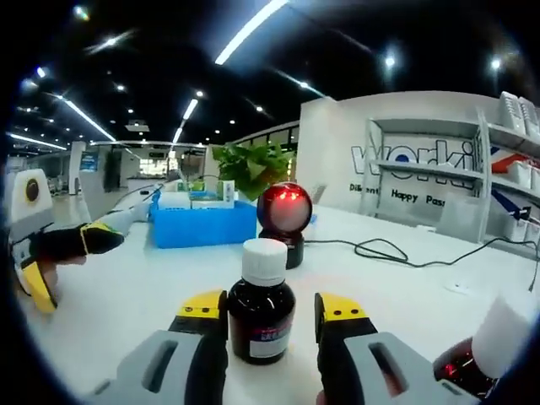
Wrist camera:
Query: For the blue bin at 179,227 to come early in a sideways sweep across the picture, which side should the sweep start on, left or right?
a) left
b) right
Result: a
Query: If a fog effect that thickens with distance were added to this image, which of the green plant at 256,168 or the white screw cap at 265,255 would stay more clearly visible?
a) the white screw cap
b) the green plant
Result: a
Query: If the blue bin at 179,227 were pushed a little toward the right edge of the frame, would it get farther from the centre?
a) no
b) yes
Result: a
Query: A list sorted from nearest to farthest from the camera puts the green plant before the white screw cap at 265,255. Is that order wrong or correct?
a) correct
b) wrong
Result: b
